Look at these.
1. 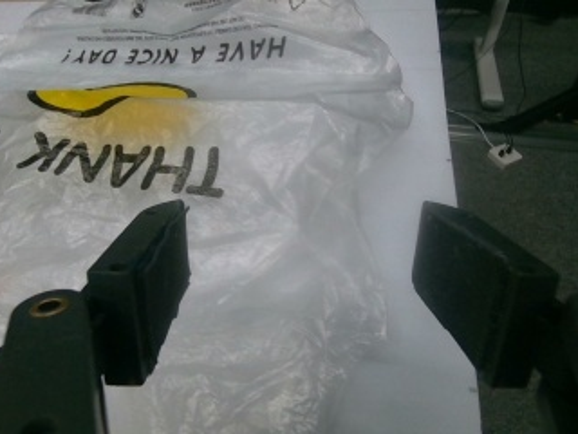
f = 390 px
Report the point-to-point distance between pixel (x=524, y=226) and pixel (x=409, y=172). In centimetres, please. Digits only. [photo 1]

110

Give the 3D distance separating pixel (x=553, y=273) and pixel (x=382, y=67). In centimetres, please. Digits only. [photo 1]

23

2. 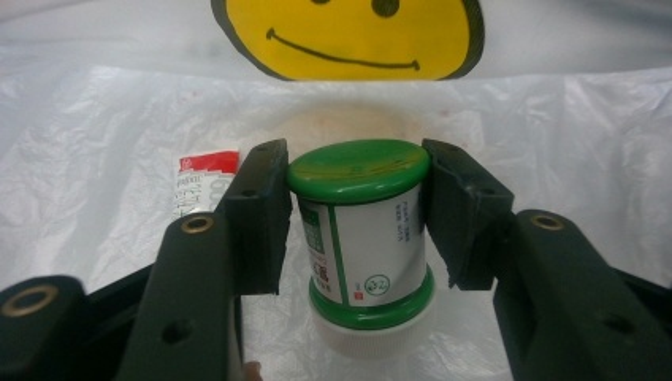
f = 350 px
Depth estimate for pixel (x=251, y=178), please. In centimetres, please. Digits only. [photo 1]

20

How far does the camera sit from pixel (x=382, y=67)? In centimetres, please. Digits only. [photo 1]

27

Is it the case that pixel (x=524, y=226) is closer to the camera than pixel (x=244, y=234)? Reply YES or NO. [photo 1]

NO.

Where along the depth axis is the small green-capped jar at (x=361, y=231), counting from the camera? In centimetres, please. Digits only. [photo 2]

9

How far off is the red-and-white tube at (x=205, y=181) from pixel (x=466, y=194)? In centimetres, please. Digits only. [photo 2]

13

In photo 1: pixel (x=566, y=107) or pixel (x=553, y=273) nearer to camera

pixel (x=553, y=273)

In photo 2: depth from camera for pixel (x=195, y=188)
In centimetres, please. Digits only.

16

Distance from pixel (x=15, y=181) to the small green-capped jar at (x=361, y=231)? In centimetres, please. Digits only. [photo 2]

18

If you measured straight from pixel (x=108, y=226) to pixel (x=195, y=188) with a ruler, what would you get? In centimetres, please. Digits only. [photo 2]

4

